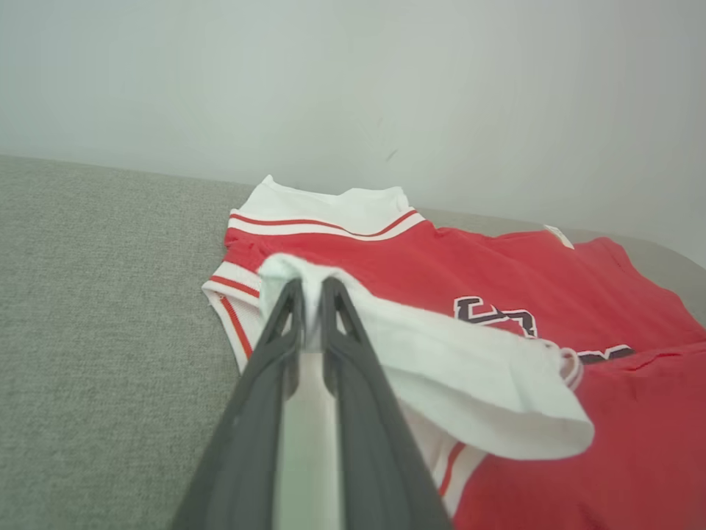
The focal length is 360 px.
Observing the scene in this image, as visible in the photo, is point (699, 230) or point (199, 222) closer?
point (199, 222)

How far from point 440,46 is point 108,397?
18.96 inches

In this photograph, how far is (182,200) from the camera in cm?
27.1

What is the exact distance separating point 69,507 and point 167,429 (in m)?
0.039

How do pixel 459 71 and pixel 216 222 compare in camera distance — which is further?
pixel 459 71

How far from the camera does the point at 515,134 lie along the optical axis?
54.1 centimetres

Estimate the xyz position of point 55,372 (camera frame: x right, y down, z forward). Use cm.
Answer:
(-12.3, 4.5, 13.0)

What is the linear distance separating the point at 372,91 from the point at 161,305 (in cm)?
37.9

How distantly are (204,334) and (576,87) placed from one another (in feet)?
1.917

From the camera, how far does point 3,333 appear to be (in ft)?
0.441

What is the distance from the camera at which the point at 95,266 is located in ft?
0.598

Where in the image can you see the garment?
[498,281]

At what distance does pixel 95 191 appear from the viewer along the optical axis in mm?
245

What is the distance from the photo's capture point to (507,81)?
0.490 metres

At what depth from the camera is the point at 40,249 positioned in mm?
178

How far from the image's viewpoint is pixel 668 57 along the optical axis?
1.752 feet

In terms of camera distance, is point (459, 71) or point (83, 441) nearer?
point (83, 441)

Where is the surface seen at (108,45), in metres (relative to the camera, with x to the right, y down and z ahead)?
(-0.248, -0.226, 0.337)
